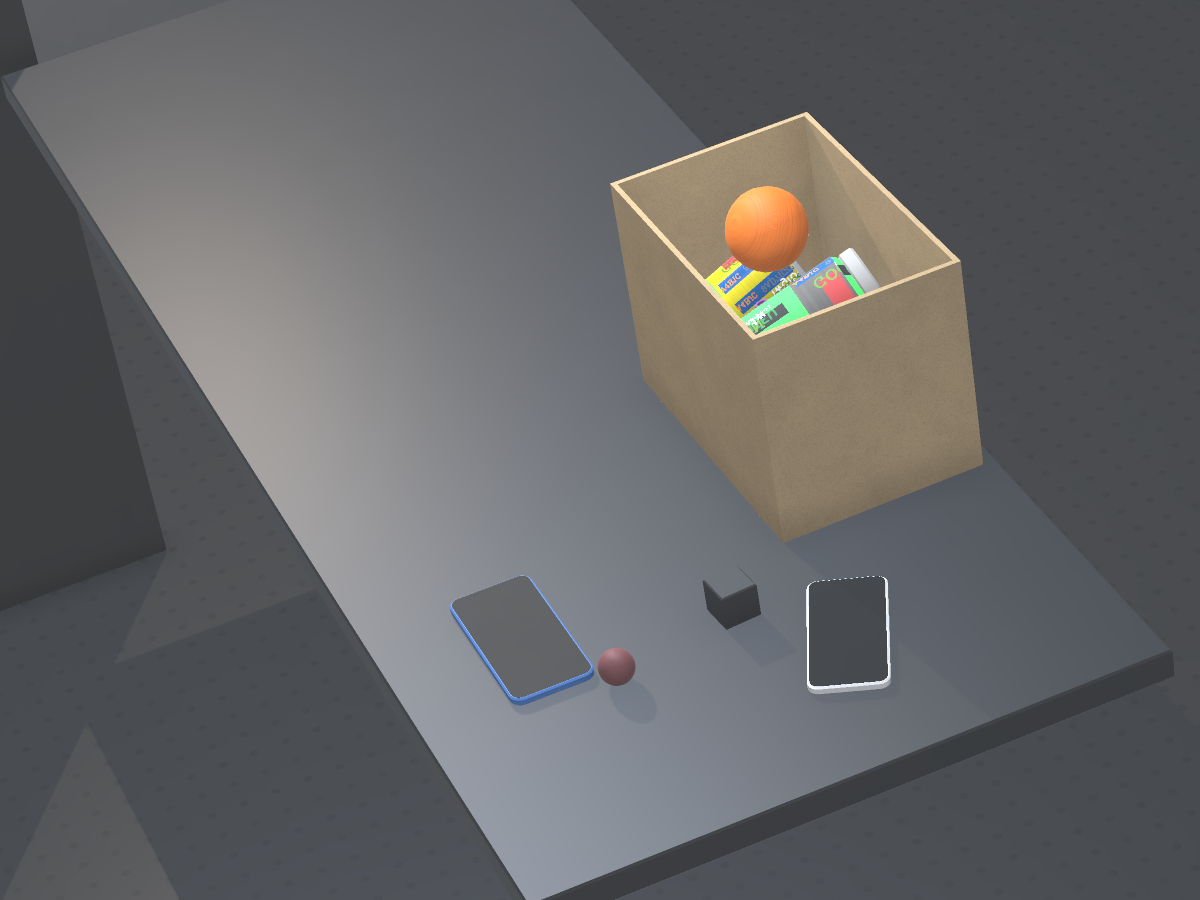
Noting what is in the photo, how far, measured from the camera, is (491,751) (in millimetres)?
3375

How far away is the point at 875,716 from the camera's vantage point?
10.957ft

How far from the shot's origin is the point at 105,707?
4.640 meters

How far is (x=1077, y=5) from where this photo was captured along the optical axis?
5.583 metres

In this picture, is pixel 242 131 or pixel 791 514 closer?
pixel 791 514

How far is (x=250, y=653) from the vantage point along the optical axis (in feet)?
15.360

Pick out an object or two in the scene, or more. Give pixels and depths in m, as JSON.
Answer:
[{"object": "block", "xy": [731, 597], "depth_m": 3.442}]

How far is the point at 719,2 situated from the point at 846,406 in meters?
2.315

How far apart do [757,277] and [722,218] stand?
103 mm

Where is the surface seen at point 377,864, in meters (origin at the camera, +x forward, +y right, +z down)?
(4.352, -0.241, 0.448)

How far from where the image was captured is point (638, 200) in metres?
3.664

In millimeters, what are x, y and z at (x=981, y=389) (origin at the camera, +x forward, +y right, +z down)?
(4891, 463, -73)

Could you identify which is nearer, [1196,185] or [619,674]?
[619,674]

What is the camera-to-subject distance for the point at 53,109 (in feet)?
14.250

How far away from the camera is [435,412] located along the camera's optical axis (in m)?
3.783

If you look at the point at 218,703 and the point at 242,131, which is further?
the point at 218,703

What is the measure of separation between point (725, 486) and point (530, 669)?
0.295 meters

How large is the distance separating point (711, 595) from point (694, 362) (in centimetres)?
24.9
